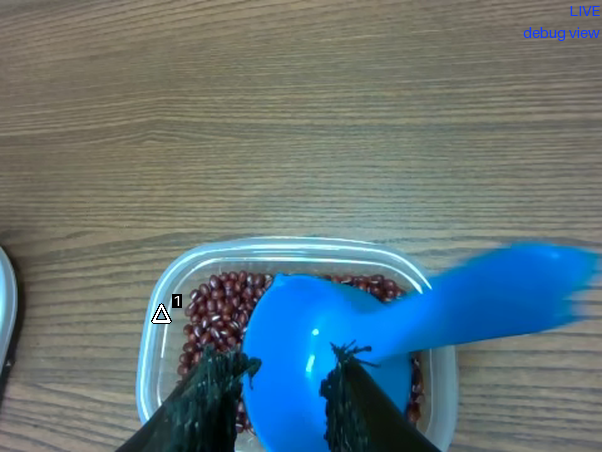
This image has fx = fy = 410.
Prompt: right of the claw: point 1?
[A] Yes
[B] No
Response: [B] No

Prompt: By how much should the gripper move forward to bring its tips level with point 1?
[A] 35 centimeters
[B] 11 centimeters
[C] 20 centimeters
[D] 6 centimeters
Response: [B] 11 centimeters

